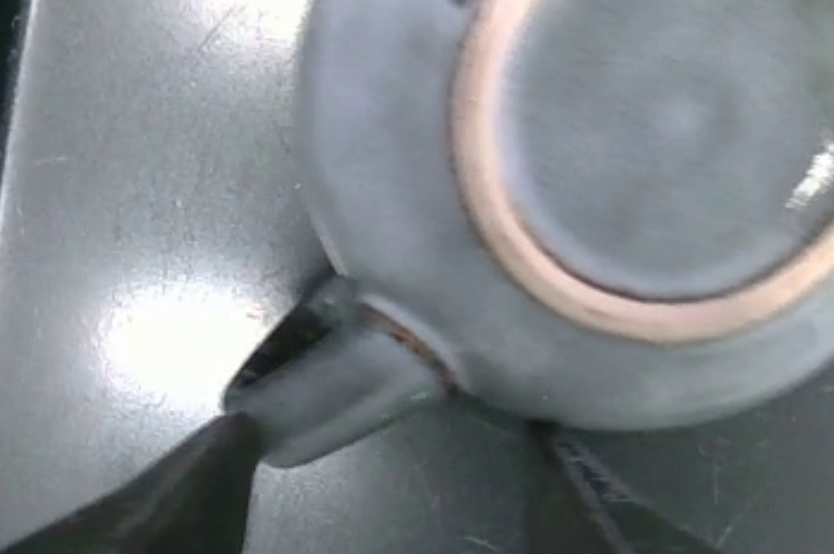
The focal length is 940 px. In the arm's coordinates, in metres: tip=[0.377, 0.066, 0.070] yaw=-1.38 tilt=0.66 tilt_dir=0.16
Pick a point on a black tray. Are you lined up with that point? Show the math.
Black tray: at (84, 237)
Spot straight below the gripper: (393, 350)
Gap right in the image ≈ -0.065 m
Gap up in the image ≈ 0.025 m
Image right, in the arm's axes = (cos(yaw), sin(yaw)) = (cos(-1.38), sin(-1.38)) = (0.190, -0.982)
Image up, in the arm's axes = (-sin(yaw), cos(yaw)) = (0.982, 0.190)
Move = gap right × image right + gap up × image up = -0.065 × (0.190, -0.982) + 0.025 × (0.982, 0.190) = (0.012, 0.069) m
New position = tip + move = (0.377, 0.066) + (0.012, 0.069) = (0.389, 0.135) m
Length of the move = √(0.012² + 0.069²) = 0.070 m
Lined up (within 0.02 m)? 0.070 ≥ 0.02, so no
